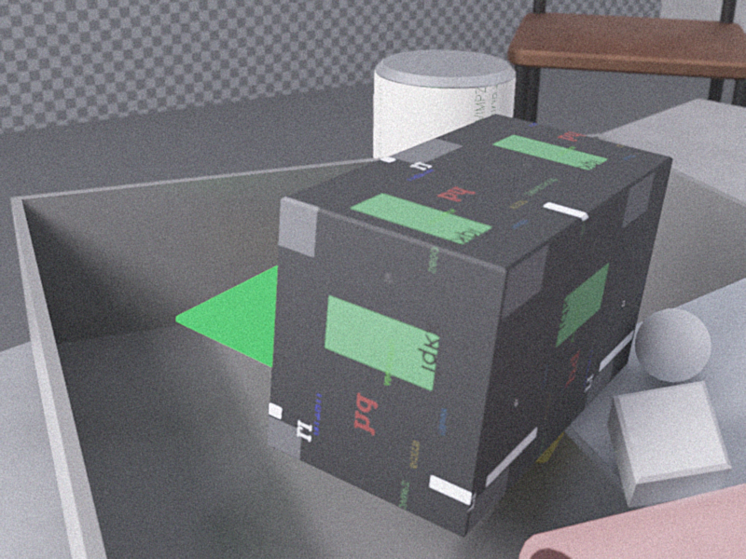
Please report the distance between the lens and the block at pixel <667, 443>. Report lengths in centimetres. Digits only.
29.1
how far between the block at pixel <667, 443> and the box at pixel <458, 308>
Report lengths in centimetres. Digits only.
8.8
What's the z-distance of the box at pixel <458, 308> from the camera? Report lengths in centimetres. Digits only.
24.5
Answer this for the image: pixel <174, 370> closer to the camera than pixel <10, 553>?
No
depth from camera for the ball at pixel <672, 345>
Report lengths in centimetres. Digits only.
33.6
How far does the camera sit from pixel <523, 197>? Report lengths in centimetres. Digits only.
28.0
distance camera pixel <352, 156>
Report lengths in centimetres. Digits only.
273.6
